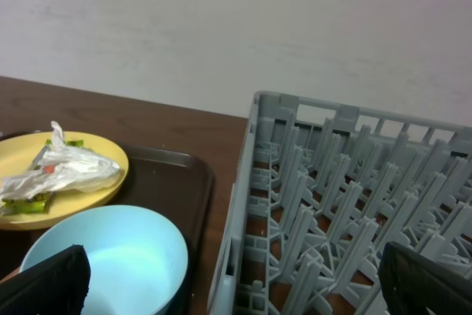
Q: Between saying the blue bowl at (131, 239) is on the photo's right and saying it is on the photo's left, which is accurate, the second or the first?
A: The second.
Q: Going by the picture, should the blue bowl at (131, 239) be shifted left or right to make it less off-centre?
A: Right.
